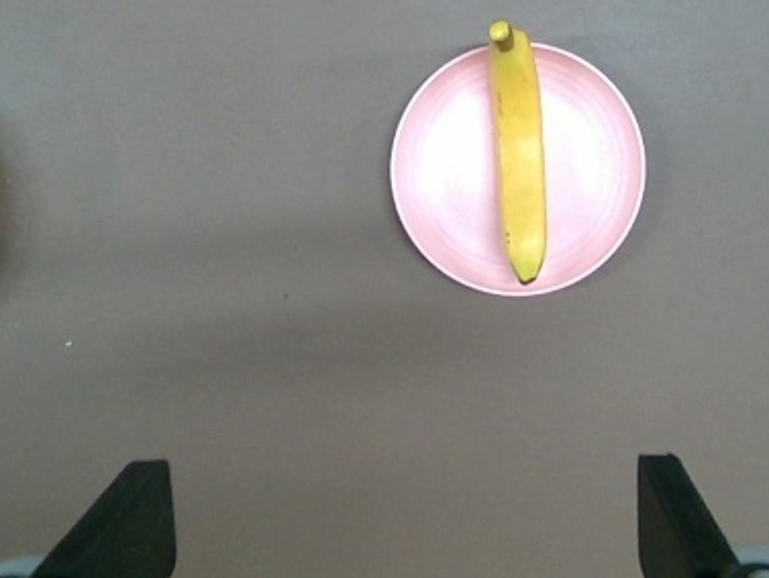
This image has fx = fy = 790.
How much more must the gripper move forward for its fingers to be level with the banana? approximately 420 millimeters
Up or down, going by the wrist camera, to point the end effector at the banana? up
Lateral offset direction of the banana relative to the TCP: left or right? right
